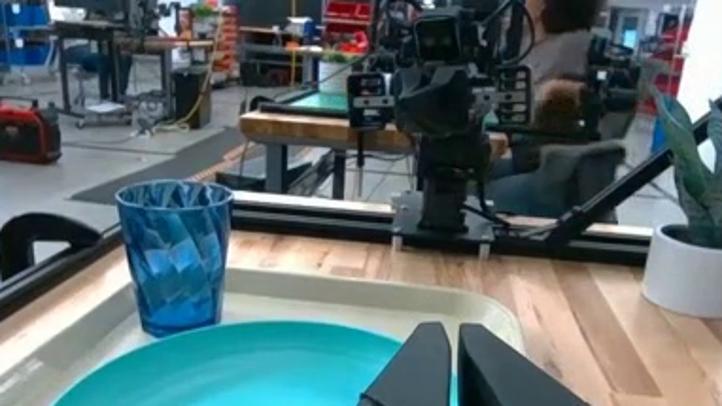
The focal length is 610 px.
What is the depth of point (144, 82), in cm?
567.9
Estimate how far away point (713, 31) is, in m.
3.66
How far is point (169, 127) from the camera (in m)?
5.26
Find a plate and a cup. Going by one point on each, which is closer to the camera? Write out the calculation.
Plate: pixel (223, 401), depth ≈ 40.6 cm
Cup: pixel (172, 208), depth ≈ 45.7 cm
Depths: 40.6 < 45.7
Answer: plate
